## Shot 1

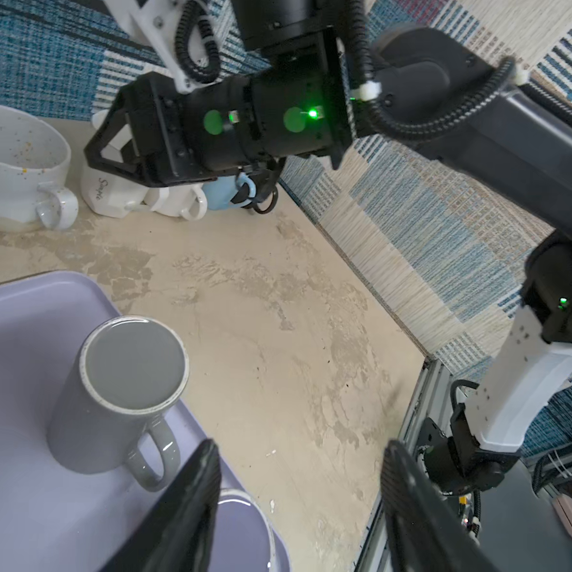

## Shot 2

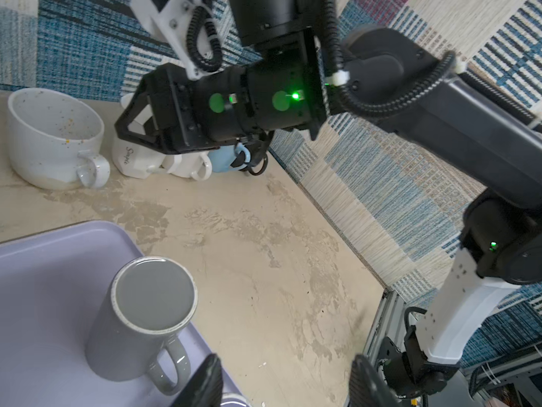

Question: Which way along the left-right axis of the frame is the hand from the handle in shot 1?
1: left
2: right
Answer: 2

